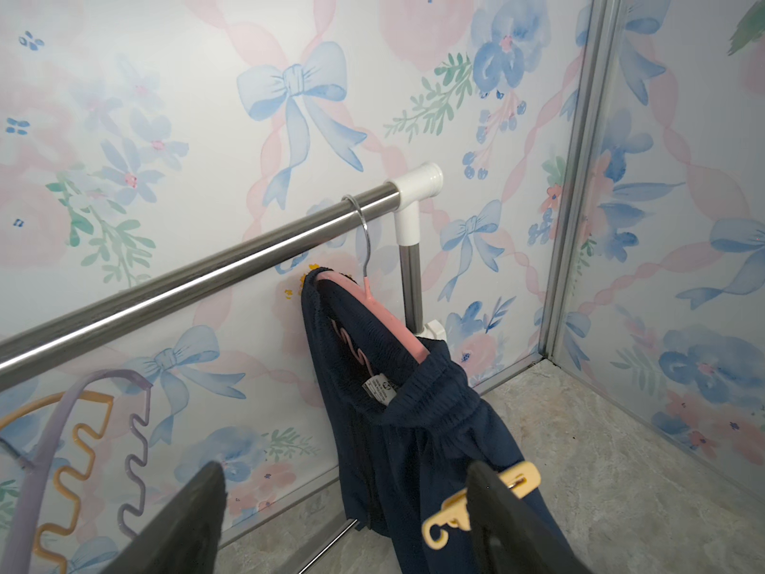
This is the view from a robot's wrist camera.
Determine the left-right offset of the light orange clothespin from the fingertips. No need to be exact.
Best guess: 0.10 m to the right.
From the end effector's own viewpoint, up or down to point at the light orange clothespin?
Down, in its own frame.
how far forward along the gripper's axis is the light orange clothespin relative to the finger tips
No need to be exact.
The light orange clothespin is 0.06 m ahead.
